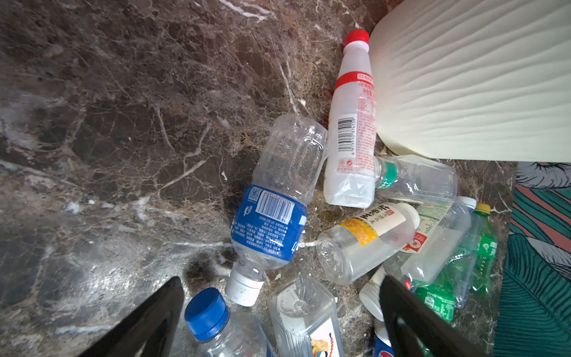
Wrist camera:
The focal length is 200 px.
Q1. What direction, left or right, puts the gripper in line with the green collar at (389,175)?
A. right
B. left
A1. A

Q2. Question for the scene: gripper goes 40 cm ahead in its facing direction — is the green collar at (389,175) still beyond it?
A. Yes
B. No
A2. B

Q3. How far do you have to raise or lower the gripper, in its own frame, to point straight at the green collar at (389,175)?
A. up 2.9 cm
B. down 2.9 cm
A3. B

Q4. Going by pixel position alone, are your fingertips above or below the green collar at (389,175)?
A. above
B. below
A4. B

